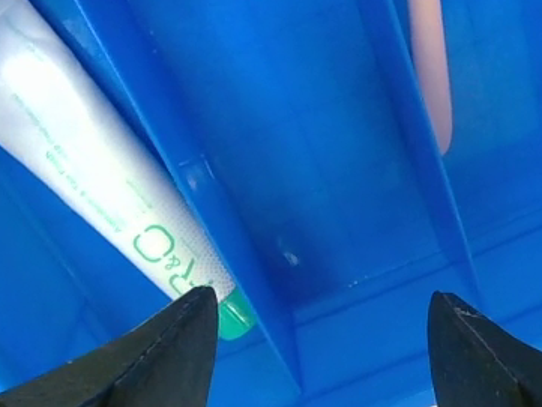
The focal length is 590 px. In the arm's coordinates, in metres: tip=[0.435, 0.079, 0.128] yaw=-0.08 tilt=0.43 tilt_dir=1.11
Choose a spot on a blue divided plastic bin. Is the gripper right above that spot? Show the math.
Blue divided plastic bin: at (230, 0)
Where the gripper would land: (277, 148)
Gap right in the image ≈ -0.016 m
Gap up in the image ≈ 0.060 m
Image right, in the arm's axes = (cos(yaw), sin(yaw)) = (cos(-0.08), sin(-0.08)) = (0.997, -0.080)
Image up, in the arm's axes = (-sin(yaw), cos(yaw)) = (0.080, 0.997)
Move = gap right × image right + gap up × image up = -0.016 × (0.997, -0.080) + 0.060 × (0.080, 0.997) = (-0.011, 0.061) m
Target = tip + move = (0.435, 0.079) + (-0.011, 0.061) = (0.424, 0.140) m
Length of the move = √((-0.011)² + 0.061²) = 0.062 m
Lined up (within 0.02 m)? 0.062 ≥ 0.02, so no
